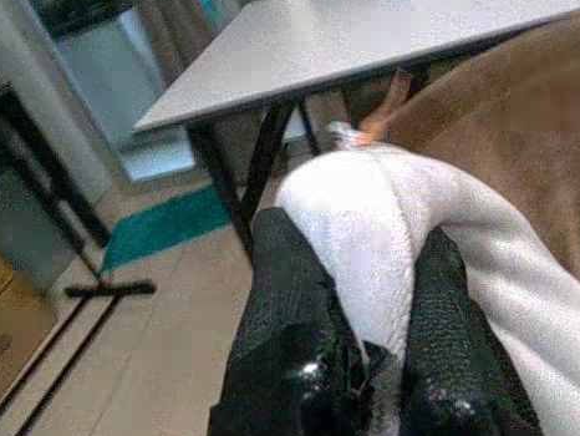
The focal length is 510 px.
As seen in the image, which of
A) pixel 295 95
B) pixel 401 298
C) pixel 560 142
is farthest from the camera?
pixel 295 95

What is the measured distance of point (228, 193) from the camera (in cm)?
79.1

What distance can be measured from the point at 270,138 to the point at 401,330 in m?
0.86

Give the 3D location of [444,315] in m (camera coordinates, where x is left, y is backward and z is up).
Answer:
(-0.019, -0.061, -0.012)

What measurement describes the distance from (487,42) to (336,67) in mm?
172

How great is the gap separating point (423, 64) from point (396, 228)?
1.757 ft

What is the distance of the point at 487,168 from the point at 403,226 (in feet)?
1.30

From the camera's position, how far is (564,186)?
16.44 inches

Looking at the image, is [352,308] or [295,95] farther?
[295,95]

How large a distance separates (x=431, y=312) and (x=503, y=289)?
0.06 meters

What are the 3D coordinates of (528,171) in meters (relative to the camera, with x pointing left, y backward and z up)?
(-0.204, -0.423, 0.040)

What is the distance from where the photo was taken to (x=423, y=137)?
445 mm

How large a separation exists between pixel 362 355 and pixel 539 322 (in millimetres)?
62

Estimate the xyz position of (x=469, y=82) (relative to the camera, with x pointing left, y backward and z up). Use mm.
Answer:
(-169, -461, 126)

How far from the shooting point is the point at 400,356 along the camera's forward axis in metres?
0.06

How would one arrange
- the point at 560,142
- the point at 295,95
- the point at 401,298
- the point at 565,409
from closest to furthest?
the point at 401,298 → the point at 565,409 → the point at 560,142 → the point at 295,95

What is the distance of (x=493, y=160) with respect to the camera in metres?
0.43

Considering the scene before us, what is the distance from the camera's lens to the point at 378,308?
63 millimetres

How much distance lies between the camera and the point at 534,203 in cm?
42.2

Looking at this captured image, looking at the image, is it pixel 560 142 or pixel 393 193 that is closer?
pixel 393 193

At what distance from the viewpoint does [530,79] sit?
43.3 centimetres

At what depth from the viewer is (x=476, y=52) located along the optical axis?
1.754 feet

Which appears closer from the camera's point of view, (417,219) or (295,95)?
(417,219)
